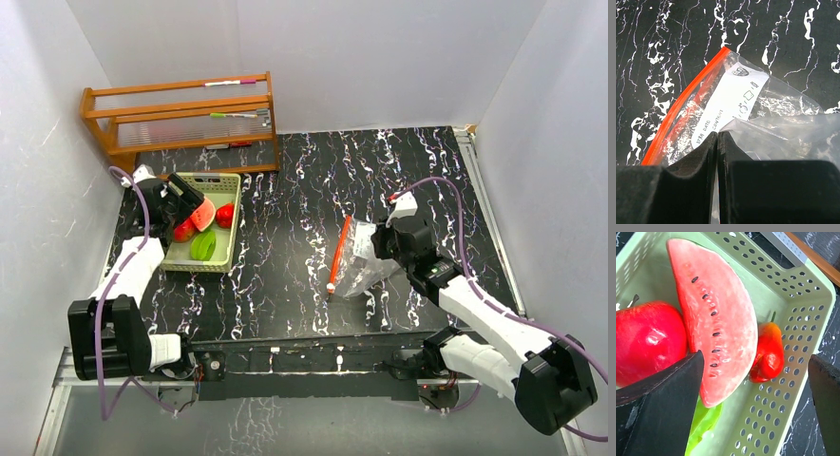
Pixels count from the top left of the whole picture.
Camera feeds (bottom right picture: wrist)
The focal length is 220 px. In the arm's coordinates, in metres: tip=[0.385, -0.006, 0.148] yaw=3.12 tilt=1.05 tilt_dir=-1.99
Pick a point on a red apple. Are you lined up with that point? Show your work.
Red apple: pixel (635, 342)
Going straight down, the gripper lands at: (716, 352)
Error right in the picture ≈ -0.066 m
Error up in the picture ≈ 0.010 m
Picture right, in the arm's axes = (cos(yaw), sin(yaw)) = (cos(3.12), sin(3.12)) = (-1.000, 0.022)
Picture up, in the arm's axes = (-sin(yaw), cos(yaw)) = (-0.022, -1.000)
Move = error right · picture right + error up · picture up = -0.066 · (-1.000, 0.022) + 0.010 · (-0.022, -1.000) = (0.066, -0.011) m
Target = tip + move = (0.385, -0.006) + (0.066, -0.011) = (0.451, -0.017) m
Distance to move = √(0.066² + (-0.011)²) = 0.067 m
Lined up (within 0.02 m)? 0.067 ≥ 0.02, so no
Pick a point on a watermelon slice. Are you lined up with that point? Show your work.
Watermelon slice: pixel (713, 311)
Going straight down, the gripper lands at: (716, 352)
Error right in the picture ≈ -0.003 m
Error up in the picture ≈ 0.038 m
Picture right, in the arm's axes = (cos(yaw), sin(yaw)) = (cos(3.12), sin(3.12)) = (-1.000, 0.022)
Picture up, in the arm's axes = (-sin(yaw), cos(yaw)) = (-0.022, -1.000)
Move = error right · picture right + error up · picture up = -0.003 · (-1.000, 0.022) + 0.038 · (-0.022, -1.000) = (0.002, -0.038) m
Target = tip + move = (0.385, -0.006) + (0.002, -0.038) = (0.387, -0.044) m
Distance to move = √(0.002² + (-0.038)²) = 0.038 m
Lined up (within 0.02 m)? 0.038 ≥ 0.02, so no
